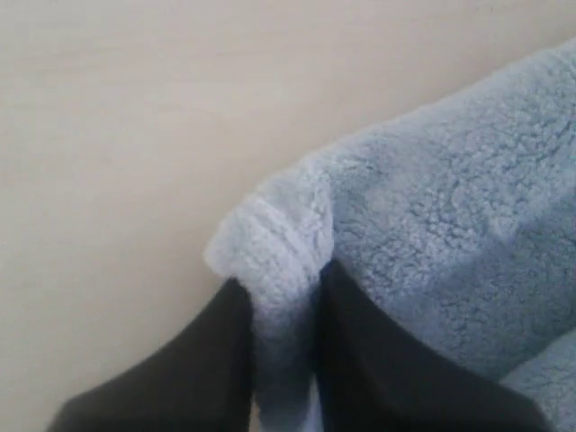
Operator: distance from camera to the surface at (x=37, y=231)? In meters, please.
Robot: 0.119 m
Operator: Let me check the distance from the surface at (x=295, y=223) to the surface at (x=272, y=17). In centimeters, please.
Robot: 5.7 cm
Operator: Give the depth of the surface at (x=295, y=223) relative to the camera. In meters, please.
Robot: 0.106 m
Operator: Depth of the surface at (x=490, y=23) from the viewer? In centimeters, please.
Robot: 12.4 cm
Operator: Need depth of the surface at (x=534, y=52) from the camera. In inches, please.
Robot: 4.8 in
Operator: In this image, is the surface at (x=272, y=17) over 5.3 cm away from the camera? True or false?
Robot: True
